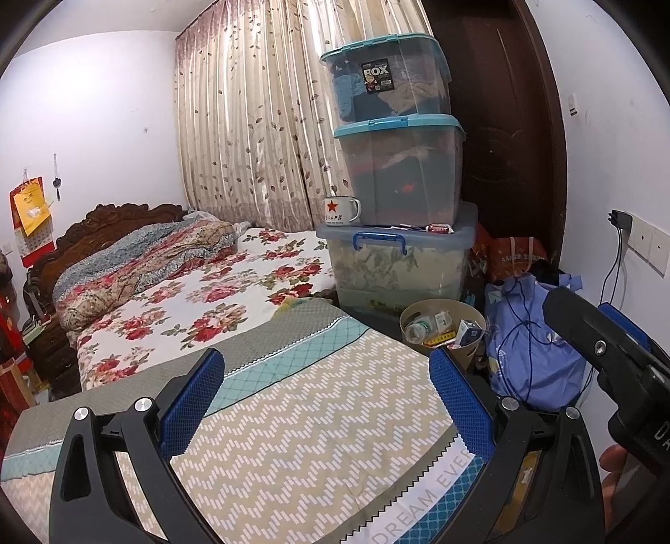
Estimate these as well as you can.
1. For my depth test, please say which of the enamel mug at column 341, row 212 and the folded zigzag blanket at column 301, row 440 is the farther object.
The enamel mug.
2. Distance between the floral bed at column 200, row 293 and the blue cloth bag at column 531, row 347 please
51.5 in.
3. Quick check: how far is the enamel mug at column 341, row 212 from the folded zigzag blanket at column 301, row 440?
23.6 in.
